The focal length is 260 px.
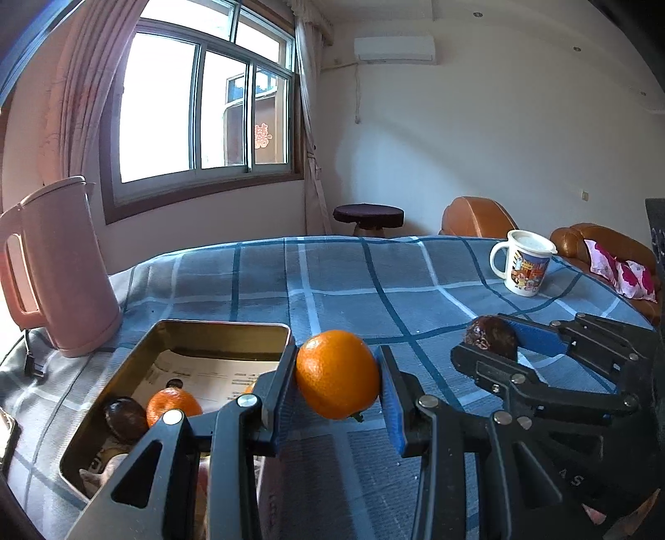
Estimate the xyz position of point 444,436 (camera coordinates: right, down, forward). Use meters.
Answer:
(0.032, 0.044, 0.060)

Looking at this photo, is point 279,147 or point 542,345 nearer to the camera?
point 542,345

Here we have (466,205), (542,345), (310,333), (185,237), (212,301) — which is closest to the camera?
(542,345)

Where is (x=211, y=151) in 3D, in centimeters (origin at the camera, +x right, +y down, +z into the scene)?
(-78.3, -85.7, 132.6)

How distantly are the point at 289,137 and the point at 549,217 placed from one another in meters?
2.704

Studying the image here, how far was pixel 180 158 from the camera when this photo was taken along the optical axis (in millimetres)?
1108

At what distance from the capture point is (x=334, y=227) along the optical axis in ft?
8.371

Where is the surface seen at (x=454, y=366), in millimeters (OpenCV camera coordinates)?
(69, 46, 131)

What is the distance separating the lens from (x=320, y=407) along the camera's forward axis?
94 millimetres

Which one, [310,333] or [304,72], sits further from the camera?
[304,72]

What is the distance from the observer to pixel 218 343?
23.7cm

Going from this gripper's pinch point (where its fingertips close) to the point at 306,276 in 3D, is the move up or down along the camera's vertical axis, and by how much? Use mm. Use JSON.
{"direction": "up", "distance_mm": 50}

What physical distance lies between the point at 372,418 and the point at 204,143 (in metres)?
1.665

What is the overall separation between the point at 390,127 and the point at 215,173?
1.716 m

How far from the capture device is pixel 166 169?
1039 mm

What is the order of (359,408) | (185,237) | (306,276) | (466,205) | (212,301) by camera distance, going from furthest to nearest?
(466,205)
(185,237)
(306,276)
(212,301)
(359,408)

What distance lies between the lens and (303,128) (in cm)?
205.6

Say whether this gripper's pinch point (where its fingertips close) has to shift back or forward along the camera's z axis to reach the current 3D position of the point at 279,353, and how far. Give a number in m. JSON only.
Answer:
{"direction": "forward", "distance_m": 0.110}

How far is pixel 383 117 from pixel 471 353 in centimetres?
262.5

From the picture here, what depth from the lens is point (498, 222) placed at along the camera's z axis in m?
1.137

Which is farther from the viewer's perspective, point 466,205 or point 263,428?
point 466,205

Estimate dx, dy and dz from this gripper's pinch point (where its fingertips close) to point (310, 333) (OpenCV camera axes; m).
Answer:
(-0.027, 0.018, 0.153)

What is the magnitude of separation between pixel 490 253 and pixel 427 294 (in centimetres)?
20.2

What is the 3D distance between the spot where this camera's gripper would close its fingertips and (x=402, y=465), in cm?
10.3

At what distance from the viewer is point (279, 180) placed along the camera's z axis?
6.305 ft

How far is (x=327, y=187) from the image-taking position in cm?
258.3

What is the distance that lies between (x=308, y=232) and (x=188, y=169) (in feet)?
4.920
